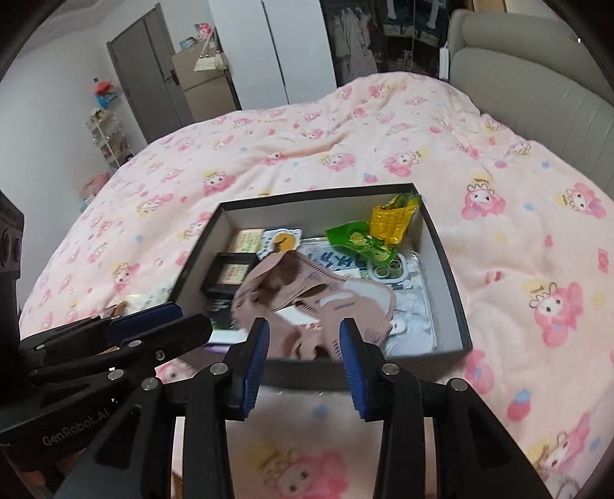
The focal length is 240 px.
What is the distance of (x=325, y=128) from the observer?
2.286 ft

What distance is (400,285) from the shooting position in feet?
0.85

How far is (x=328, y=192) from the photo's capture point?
0.32 meters

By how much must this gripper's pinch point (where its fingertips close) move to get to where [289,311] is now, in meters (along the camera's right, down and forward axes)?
(-0.018, 0.020, 0.135)

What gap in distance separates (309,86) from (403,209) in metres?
1.70

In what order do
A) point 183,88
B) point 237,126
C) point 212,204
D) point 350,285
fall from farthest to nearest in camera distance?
point 183,88
point 237,126
point 212,204
point 350,285

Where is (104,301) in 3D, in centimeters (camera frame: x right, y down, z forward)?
(-44.5, 9.0, 38.0)

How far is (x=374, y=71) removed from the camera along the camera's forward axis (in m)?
1.27

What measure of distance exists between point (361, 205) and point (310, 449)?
0.30 meters

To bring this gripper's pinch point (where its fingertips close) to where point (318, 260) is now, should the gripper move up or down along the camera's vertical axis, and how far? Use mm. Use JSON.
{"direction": "up", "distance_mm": 37}

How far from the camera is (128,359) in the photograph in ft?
0.23

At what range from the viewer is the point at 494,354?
17.3 cm

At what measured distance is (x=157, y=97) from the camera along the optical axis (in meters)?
1.77

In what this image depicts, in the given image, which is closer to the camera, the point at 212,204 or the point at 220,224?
the point at 220,224

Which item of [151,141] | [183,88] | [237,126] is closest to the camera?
[237,126]

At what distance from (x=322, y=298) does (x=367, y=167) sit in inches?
12.77

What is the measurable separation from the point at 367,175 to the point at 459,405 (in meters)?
0.43

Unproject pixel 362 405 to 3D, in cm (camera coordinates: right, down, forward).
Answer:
(2.0, 4.8, 6.7)

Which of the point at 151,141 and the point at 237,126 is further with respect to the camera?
the point at 151,141

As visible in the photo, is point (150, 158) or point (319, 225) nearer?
point (319, 225)

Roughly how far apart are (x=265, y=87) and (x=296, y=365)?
193.4cm

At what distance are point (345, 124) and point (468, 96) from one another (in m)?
0.58

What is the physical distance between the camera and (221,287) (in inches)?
11.96

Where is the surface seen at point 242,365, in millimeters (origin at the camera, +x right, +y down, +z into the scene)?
(-24, 40, 82)

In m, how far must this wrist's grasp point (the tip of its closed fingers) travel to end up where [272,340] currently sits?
0.10

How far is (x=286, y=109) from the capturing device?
0.88m

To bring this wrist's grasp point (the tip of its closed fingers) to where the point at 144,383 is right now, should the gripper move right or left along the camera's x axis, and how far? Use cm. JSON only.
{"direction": "left", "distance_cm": 5.9}
